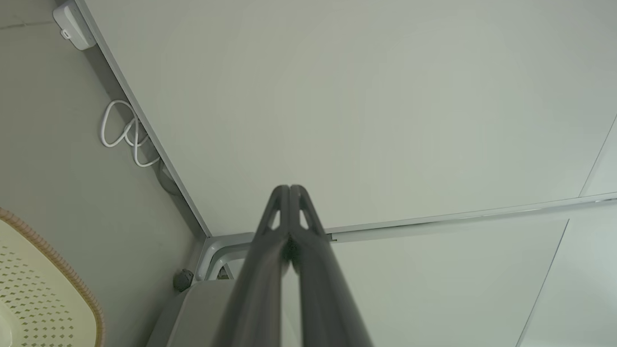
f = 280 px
Does pixel (x=462, y=295) fall at a range of less than 180 cm from the camera? Yes.
What's the distance from my viewpoint to pixel (x=409, y=313), in cm? ~110.7 cm.
What's the camera's distance to pixel (x=255, y=184), in cm? ~79.2 cm.
So how far away from us is pixel (x=570, y=338) in this picture, in cm? ~115.9 cm.
How far is pixel (x=546, y=253) away from pixel (x=255, y=184), in cm? ~98.7 cm.
what depth is pixel (x=527, y=180) at
I need it in cm. ~76.6 cm.
i need the depth for pixel (x=546, y=253)
I need it in cm. ~90.9 cm.
What's the distance from my viewpoint to pixel (x=396, y=61), in cm? ~60.7 cm.
